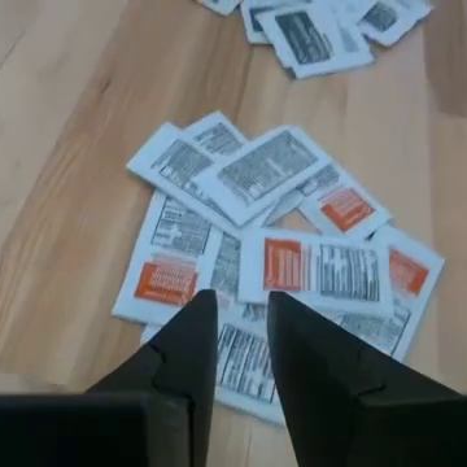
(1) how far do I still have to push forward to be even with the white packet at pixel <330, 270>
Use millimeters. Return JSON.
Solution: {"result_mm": 58}
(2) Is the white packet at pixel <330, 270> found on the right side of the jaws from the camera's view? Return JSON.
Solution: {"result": true}
